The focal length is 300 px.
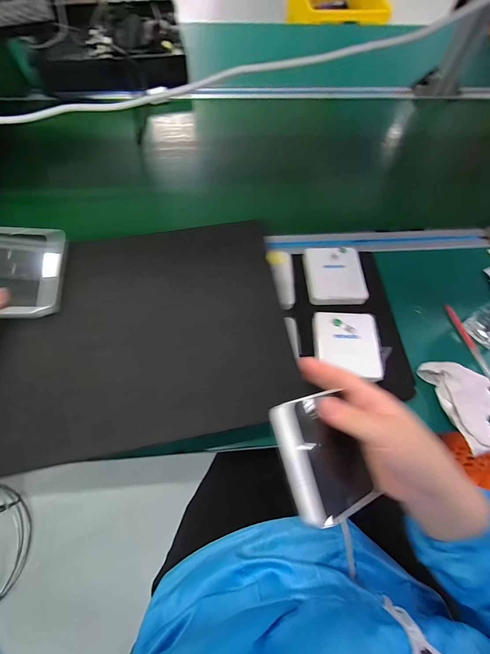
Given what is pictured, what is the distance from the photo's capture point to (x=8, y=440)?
0.309 meters

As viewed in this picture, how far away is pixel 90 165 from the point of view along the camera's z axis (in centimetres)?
61.9

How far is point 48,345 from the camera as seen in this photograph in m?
0.357

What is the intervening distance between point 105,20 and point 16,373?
0.893 meters

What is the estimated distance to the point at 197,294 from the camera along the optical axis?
1.462ft

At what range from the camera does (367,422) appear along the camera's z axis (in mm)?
256

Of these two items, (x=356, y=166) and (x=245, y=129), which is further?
(x=245, y=129)

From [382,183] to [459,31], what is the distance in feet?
1.641

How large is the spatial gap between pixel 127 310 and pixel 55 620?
107.6 cm

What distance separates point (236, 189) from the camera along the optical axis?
1.833m

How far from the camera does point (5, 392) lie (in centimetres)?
31.6

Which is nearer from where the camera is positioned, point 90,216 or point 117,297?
point 117,297

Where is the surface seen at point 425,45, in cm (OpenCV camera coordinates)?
(39.9, -62.1, 66.6)

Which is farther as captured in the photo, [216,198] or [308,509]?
[216,198]

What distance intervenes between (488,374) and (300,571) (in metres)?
0.357

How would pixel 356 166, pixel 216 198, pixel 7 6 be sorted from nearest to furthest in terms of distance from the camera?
1. pixel 7 6
2. pixel 356 166
3. pixel 216 198

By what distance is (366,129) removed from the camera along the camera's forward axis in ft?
3.654

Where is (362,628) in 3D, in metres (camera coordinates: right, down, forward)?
(0.086, 0.220, 0.221)

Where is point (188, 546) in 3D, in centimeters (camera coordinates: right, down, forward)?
(-11.5, 44.6, 61.3)

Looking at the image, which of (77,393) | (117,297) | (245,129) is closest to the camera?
(77,393)

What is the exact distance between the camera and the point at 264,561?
34.6 cm

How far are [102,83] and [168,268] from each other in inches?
21.87

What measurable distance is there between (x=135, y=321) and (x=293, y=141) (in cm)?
139.2
